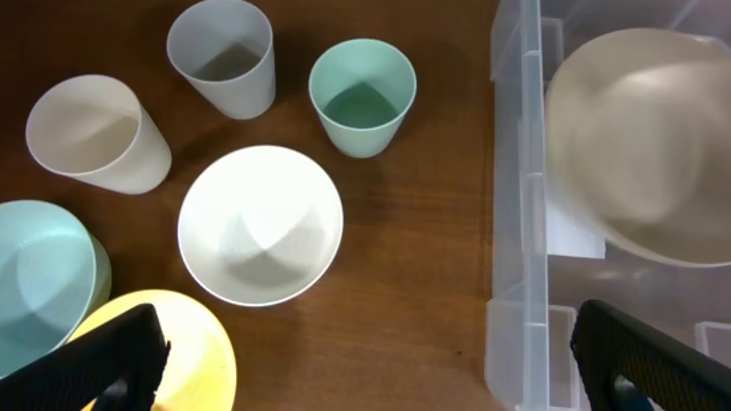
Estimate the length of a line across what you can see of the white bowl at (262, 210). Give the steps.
Real size ≈ 12.1 cm
Opposite edges: (201, 284), (319, 166)
Size in pixels = √((319 - 201)² + (284 - 166)²) = 167 px
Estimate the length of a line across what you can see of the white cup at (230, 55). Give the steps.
Real size ≈ 7.7 cm
Opposite edges: (197, 89), (267, 19)
Size in pixels = √((267 - 197)² + (89 - 19)²) = 99 px
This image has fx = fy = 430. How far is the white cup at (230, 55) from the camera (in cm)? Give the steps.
Depth = focal length × real size / size in pixels = 430 × 7.7 / 99 = 33.4 cm
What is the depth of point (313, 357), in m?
0.33
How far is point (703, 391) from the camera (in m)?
0.06
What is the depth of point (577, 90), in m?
0.36
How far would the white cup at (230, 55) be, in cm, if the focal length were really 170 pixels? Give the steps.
Depth = focal length × real size / size in pixels = 170 × 7.7 / 99 = 13.2 cm
